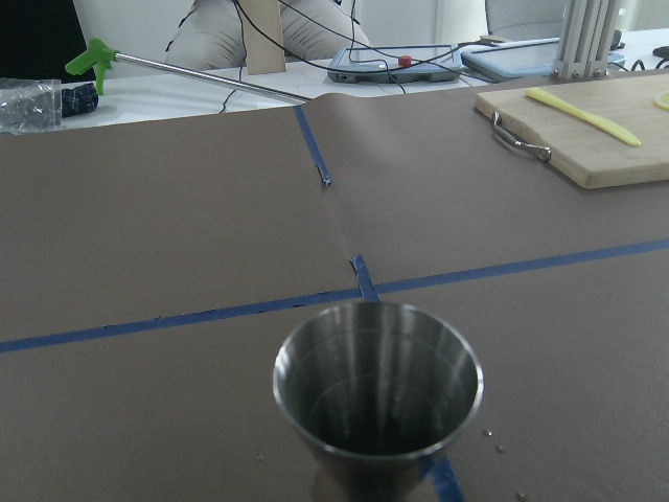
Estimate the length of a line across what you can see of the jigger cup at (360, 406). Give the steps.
Real size ~ 5.1 cm
Edge pixels: (308, 445), (458, 334)
Size in pixels = sqrt((458 - 308)**2 + (445 - 334)**2) = 187 px
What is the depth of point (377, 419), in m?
0.173
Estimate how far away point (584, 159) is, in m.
0.426
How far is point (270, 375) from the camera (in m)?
0.263
